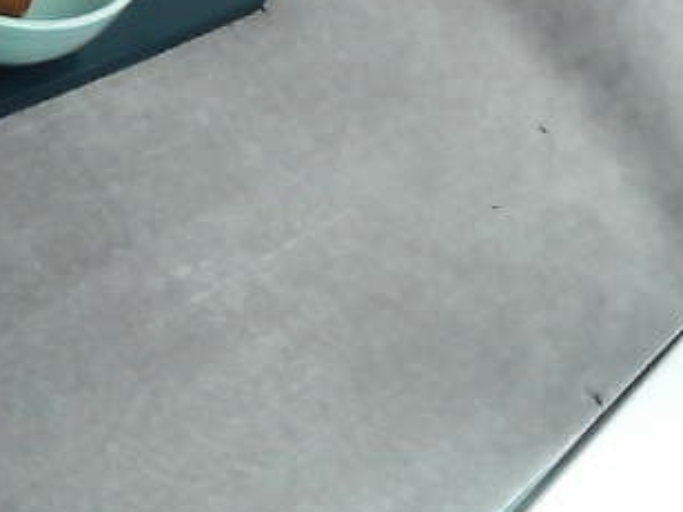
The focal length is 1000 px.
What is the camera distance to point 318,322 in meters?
0.42

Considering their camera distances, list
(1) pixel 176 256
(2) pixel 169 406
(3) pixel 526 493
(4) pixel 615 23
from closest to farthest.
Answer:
(2) pixel 169 406 → (1) pixel 176 256 → (3) pixel 526 493 → (4) pixel 615 23

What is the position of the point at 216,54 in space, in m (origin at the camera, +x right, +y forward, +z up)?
(-0.059, 0.478, 0.093)

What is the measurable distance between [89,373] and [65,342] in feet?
0.05

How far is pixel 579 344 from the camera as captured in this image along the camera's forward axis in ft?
1.61

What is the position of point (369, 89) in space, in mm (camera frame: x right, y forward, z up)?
(13, 515, 82)

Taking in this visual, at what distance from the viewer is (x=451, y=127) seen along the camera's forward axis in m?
0.53

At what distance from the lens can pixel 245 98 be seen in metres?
0.47

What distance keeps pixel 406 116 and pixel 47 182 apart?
7.69 inches

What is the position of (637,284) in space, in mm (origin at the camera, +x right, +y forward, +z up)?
(152, 533, -16)

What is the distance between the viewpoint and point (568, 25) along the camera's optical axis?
62.8cm

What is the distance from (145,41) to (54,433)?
0.637 ft

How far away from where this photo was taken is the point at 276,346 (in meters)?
0.41

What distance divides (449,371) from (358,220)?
3.18 inches

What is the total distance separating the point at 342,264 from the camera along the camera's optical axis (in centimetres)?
44.6

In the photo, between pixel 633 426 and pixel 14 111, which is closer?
pixel 14 111

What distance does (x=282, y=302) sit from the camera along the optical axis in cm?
41.9

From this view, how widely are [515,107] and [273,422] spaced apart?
257mm

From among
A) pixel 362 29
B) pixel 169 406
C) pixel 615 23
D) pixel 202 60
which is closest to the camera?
pixel 169 406

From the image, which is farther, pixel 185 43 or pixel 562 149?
pixel 562 149

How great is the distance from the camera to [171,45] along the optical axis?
46.9cm

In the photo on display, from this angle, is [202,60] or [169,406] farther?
[202,60]

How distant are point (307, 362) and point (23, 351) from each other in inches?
4.53
